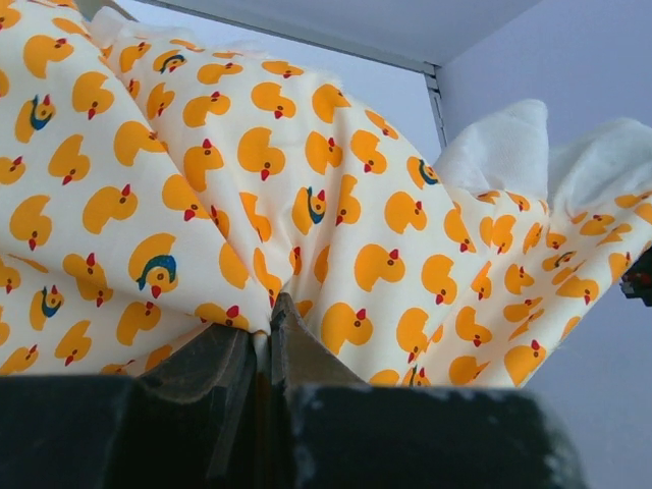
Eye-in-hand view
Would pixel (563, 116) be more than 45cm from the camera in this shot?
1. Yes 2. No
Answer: 1
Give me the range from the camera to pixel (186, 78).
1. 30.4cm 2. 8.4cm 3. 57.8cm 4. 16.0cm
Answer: 4
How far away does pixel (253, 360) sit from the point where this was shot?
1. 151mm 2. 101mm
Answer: 2
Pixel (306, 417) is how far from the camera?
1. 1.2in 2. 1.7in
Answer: 1
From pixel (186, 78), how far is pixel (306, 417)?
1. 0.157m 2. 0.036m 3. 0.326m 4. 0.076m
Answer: 1
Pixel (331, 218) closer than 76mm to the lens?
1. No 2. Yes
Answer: 1
